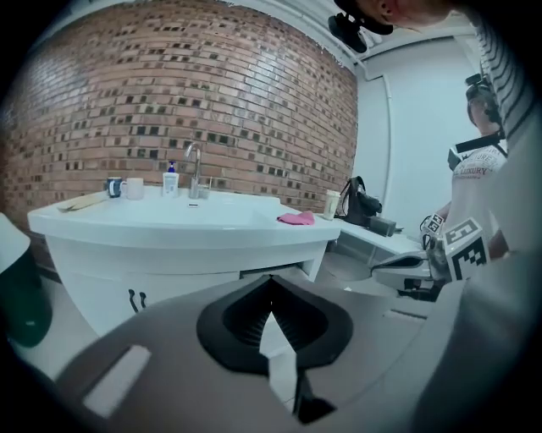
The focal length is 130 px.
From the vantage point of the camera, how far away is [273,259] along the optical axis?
368 mm

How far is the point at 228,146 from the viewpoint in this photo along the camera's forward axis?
25.44 inches

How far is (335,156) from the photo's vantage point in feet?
3.41

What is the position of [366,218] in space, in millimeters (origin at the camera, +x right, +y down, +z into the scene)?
(615, 28, 714)

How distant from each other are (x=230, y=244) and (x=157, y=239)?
14.6 centimetres

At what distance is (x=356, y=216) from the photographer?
2.546 feet

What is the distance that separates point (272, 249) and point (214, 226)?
179 mm

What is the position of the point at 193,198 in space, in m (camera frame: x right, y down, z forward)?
(-0.383, -0.079, 0.575)

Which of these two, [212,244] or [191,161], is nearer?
[212,244]

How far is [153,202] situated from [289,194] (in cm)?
79.9

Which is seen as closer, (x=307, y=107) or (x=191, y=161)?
(x=191, y=161)

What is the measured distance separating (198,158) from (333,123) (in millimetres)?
1132

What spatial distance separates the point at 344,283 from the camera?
0.66 m

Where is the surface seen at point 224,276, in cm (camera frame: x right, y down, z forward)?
(-12.5, 17.1, 31.5)

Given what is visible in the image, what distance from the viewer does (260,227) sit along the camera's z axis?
29.3cm

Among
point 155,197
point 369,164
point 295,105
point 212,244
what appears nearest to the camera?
point 212,244

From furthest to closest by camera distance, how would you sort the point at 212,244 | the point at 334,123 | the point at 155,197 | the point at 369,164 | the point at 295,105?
the point at 369,164
the point at 334,123
the point at 295,105
the point at 155,197
the point at 212,244

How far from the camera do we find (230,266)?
31.3 centimetres

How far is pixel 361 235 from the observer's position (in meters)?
0.57

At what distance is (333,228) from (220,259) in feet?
1.19

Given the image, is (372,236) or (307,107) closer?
(372,236)

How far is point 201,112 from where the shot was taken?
0.52 metres

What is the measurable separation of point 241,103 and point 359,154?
1.24 metres
